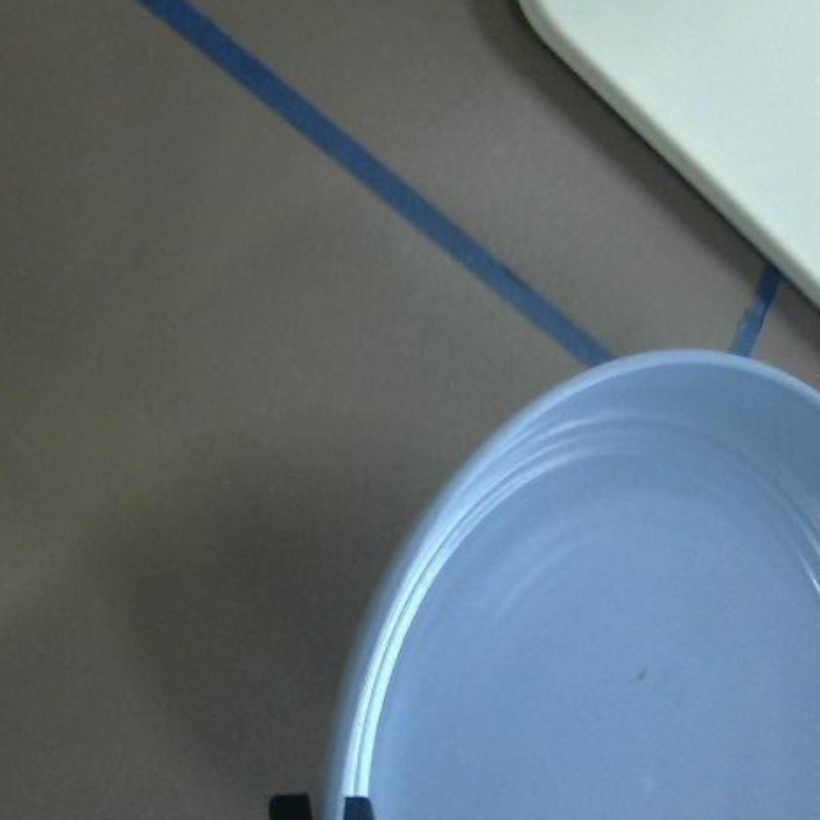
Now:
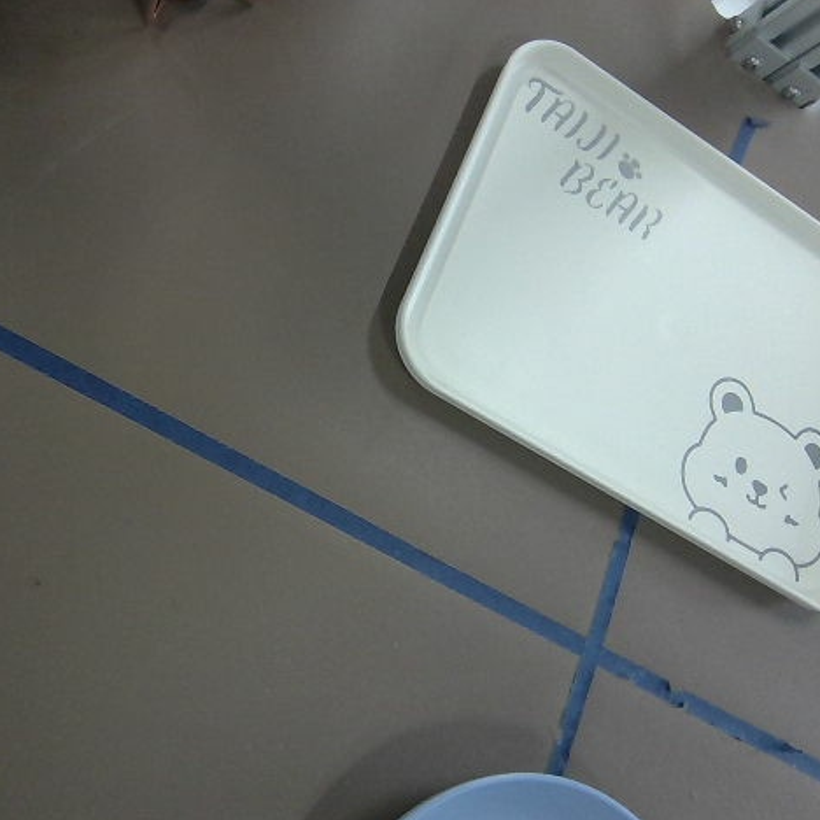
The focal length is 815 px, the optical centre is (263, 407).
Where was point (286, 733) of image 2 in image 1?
[287, 473]
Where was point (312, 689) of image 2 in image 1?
[333, 418]
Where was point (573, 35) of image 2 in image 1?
out of view
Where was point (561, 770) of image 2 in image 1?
hidden
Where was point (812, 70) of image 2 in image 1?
out of view
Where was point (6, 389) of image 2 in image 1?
out of view
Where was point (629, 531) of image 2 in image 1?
[766, 300]
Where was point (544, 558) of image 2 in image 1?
[663, 305]
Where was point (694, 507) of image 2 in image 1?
out of view
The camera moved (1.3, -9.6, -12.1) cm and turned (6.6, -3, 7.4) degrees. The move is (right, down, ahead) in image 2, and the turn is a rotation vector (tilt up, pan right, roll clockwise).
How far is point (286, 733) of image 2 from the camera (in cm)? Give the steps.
Same point in image 1: (287, 473)
Lens distortion: small
With the camera's turn undone = (287, 473) rotated by (-6.6, 3, -7.4) degrees = (345, 562)
Disparity in y = 562 - 733 = -171 px
Pixels from centre = 562 - 407 = 155 px
Depth = (focal length × move down - pixels from centre × move ahead) / disparity = (815 × (-9.6) - 155 × (-12.1)) / (-171) = (-7824 - (-1875.5)) / (-171) = -5948.5 / (-171) = 34.8 cm
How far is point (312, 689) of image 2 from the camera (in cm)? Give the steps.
Same point in image 1: (333, 418)
Lens distortion: small
With the camera's turn undone = (333, 418) rotated by (-6.6, 3, -7.4) degrees = (384, 501)
Disparity in y = 501 - 689 = -188 px
Pixels from centre = 501 - 407 = 94 px
Depth = (focal length × move down - pixels from centre × move ahead) / disparity = (815 × (-9.6) - 94 × (-12.1)) / (-188) = (-7824 - (-1137.4)) / (-188) = -6686.6 / (-188) = 35.6 cm
